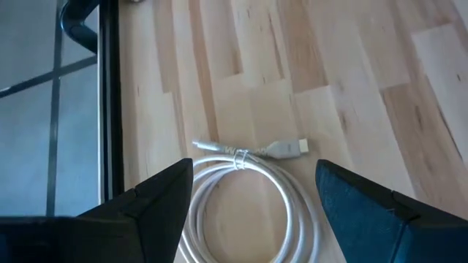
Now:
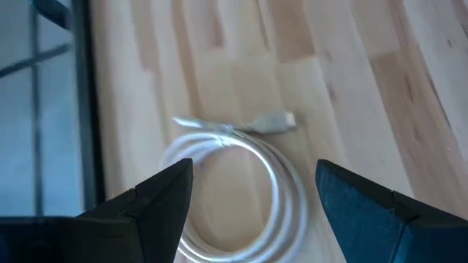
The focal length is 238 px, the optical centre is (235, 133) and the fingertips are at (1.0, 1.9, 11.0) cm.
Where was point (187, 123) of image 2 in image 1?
[204, 146]
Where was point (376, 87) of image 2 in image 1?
[387, 117]
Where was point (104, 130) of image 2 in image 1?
[124, 145]
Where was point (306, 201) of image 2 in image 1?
[317, 224]
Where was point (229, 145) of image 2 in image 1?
[244, 168]
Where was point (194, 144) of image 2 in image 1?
[210, 166]
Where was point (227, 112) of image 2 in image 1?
[243, 137]
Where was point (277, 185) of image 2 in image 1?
[290, 208]
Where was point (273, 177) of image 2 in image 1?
[286, 201]
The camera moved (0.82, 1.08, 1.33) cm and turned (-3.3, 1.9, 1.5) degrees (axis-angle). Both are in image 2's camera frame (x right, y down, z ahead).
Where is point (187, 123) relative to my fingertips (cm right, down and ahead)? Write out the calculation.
Same point in image 1: (204, 146)
Lens distortion: small
Without the rotation = (204, 146) rotated by (3.3, -1.9, -1.5) degrees = (196, 133)
Parallax in y = 133 - 123 = 10 px
Pixels from centre = 133 - 133 = 0 px
Depth = (focal length * move down - pixels from centre * move ahead) / parallax = (238 * 1.08 - 0 * 1.33) / 10 = (257.04 - 0) / 10 = 257.04 / 10 = 25.7 cm
Right of the camera = (x - centre x) * depth / focal length = (187 - 235) * 25.7 / 238 = -5.2 cm
Down from the camera = (y - centre y) * depth / focal length = (123 - 133) * 25.7 / 238 = -1.1 cm
Offset = (right, down, depth) - fingertips = (-5.2, -1.1, 25.7) - (1.0, 1.9, 11.0) = (-6.2, -3.0, 14.7) cm
Between the fingers? no
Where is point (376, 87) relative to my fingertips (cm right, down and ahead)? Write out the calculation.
Same point in image 1: (387, 117)
Lens distortion: small
Without the rotation = (387, 117) rotated by (3.3, -1.9, -1.5) degrees = (376, 100)
Parallax in y = 100 - 87 = 13 px
Pixels from centre = 100 - 133 = -33 px
Depth = (focal length * move down - pixels from centre * move ahead) / parallax = (238 * 1.08 - (-33) * 1.33) / 13 = (257.04 - (-43.89)) / 13 = 300.93 / 13 = 23.1 cm
Right of the camera ≈ 13.8 cm
Down from the camera ≈ -4.6 cm
Offset = (right, down, depth) - fingertips = (13.8, -4.6, 23.1) - (1.0, 1.9, 11.0) = (12.8, -6.5, 12.1) cm
Between the fingers? no
